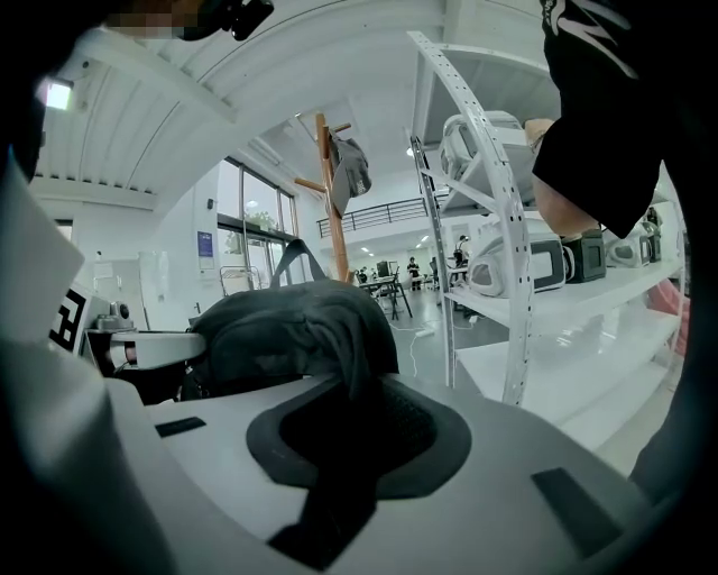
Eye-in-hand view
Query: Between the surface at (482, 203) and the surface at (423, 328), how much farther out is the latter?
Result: 6.6 ft farther.
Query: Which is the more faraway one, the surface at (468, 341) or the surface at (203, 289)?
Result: The surface at (203, 289), it's more distant.
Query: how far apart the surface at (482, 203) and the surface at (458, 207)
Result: I get 1.6 ft.
